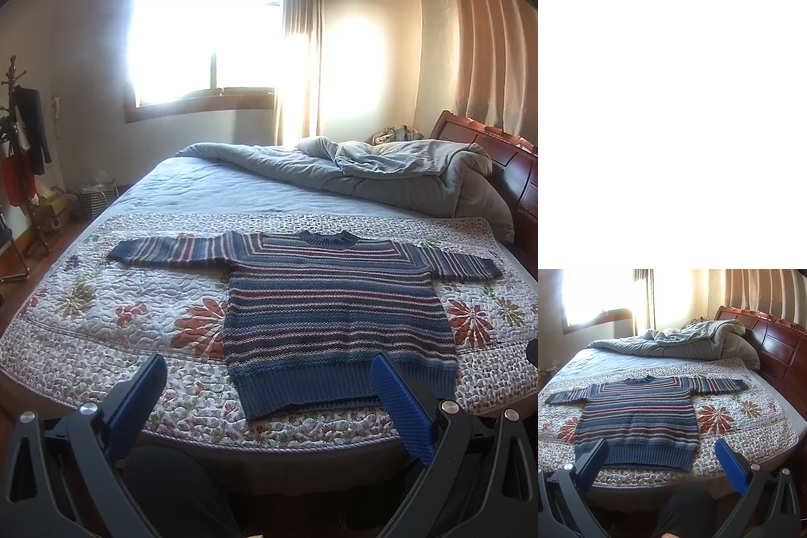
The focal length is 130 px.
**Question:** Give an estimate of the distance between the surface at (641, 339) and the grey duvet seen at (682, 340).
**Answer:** ~24.2 inches

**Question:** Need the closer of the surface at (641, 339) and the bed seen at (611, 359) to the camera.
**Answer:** the bed seen at (611, 359)

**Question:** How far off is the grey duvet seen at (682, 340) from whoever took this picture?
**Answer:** ~38.5 inches

